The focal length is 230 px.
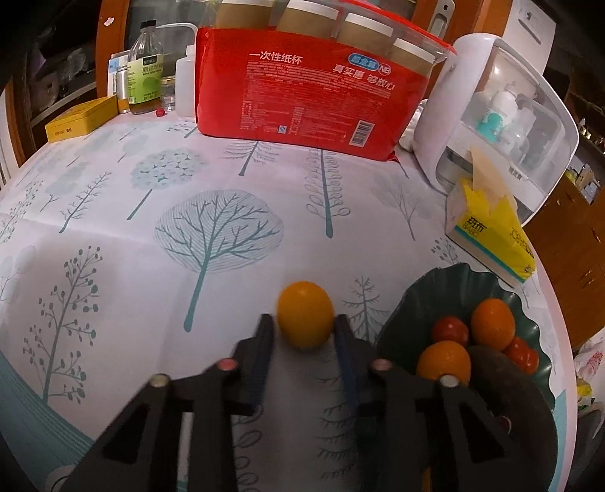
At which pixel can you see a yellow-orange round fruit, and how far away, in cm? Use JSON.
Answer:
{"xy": [305, 314], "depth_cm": 11.1}

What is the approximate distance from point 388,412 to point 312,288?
74 mm

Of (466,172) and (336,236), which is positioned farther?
(466,172)

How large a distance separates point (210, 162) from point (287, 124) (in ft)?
0.338

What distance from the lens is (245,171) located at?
0.215 meters

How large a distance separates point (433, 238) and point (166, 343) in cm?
25.3

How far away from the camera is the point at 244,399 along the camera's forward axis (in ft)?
0.211

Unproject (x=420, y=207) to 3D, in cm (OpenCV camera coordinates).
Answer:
(14.3, -6.5, 25.1)

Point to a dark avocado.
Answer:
(507, 382)

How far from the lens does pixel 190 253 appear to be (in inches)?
5.75

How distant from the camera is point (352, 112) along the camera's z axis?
0.761 ft

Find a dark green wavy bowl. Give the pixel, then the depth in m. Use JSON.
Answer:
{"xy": [400, 314], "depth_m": 0.120}

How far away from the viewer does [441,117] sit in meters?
0.236

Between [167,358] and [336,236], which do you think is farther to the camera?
[336,236]

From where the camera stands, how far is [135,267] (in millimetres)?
128

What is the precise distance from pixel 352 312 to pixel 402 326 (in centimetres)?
3.6

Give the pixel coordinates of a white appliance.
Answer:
[491, 125]

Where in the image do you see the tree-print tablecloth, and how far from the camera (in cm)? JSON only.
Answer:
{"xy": [212, 226], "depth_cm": 16.4}

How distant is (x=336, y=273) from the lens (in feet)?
0.536

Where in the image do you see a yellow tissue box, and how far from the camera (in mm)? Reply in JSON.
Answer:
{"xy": [487, 231], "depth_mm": 192}

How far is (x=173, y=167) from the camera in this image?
200 mm

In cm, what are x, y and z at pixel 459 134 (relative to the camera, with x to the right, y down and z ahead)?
(20.0, -16.1, 21.3)

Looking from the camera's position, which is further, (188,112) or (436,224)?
(188,112)
